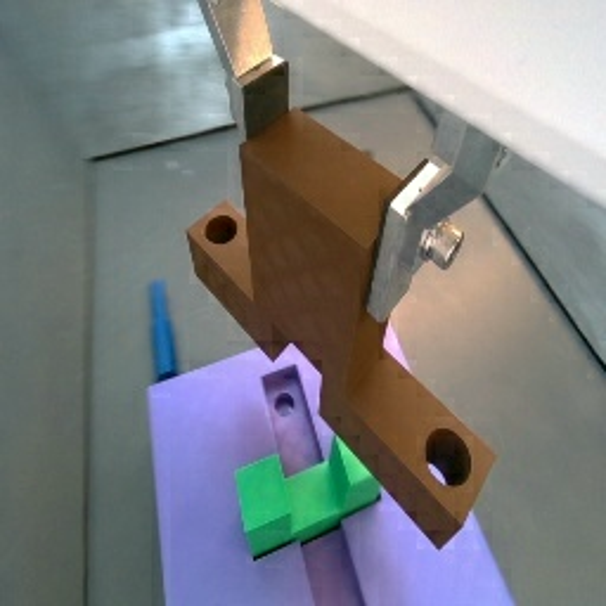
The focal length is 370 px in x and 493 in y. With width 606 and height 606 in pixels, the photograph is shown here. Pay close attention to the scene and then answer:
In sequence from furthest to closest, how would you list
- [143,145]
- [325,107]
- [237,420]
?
[325,107]
[143,145]
[237,420]

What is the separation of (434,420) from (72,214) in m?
0.483

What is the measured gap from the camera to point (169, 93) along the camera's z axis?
0.567m

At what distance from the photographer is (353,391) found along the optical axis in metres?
0.185

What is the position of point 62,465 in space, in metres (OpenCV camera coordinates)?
(-0.208, 0.107, 0.328)

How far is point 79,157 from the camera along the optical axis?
0.537 m

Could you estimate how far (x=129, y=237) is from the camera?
48.7 cm

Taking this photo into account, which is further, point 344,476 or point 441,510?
point 344,476

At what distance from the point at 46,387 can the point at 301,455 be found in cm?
24.6

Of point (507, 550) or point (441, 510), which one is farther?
point (507, 550)

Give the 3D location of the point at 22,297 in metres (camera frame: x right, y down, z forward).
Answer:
(-0.274, -0.006, 0.368)

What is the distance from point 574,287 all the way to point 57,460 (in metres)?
0.558

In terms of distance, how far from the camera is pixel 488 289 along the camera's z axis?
45.0 cm

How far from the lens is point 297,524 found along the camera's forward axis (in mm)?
268

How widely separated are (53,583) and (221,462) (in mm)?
144

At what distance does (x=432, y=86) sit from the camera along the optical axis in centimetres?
7.1

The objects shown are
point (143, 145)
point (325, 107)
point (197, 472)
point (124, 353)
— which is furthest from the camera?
point (325, 107)

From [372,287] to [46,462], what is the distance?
0.322 m

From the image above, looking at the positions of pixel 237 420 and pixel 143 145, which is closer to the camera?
pixel 237 420

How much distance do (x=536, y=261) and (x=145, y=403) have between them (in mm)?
478

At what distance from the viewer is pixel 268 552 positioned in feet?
0.887

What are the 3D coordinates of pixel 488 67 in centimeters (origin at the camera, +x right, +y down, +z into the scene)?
(3.3, -3.0, 6.3)

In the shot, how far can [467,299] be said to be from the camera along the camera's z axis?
0.444 metres
